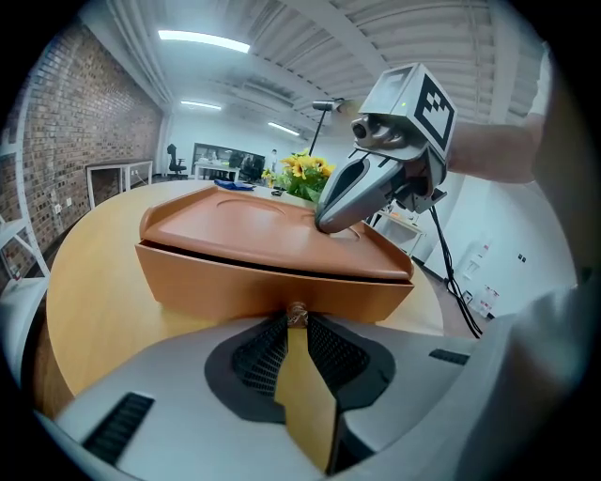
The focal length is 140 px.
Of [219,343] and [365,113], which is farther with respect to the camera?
[365,113]

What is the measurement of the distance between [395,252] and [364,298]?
0.224 ft

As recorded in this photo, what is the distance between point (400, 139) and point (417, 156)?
0.083ft

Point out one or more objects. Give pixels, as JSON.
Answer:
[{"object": "small brass clasp", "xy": [297, 307]}]

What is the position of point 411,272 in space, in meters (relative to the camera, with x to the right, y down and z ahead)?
(0.112, 0.035, 0.120)

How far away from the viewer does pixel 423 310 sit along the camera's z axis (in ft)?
0.619

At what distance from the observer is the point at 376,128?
11.4 cm

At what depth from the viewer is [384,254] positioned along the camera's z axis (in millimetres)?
143

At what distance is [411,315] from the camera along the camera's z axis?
17.5 centimetres

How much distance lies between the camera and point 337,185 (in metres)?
0.150

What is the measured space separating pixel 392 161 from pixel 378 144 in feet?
0.098

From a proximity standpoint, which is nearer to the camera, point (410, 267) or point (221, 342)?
point (221, 342)

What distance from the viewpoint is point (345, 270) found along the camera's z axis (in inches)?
4.17

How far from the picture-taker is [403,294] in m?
0.118

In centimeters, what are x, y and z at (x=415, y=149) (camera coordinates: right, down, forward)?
(9.3, -7.2, 8.6)

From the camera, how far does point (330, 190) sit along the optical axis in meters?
0.149

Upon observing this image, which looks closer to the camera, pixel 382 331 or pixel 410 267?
pixel 382 331

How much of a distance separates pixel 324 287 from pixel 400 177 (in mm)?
116
